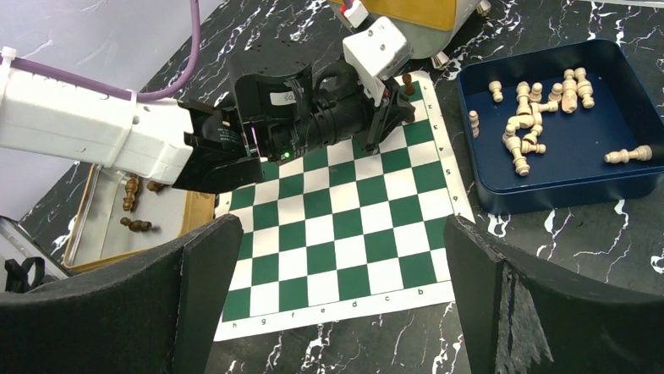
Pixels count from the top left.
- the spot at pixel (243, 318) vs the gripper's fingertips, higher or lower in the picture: Lower
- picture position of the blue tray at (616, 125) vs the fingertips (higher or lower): Higher
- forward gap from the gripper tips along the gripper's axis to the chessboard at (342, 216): 181 mm
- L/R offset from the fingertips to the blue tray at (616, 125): Right 313 mm
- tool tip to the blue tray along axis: 237 mm
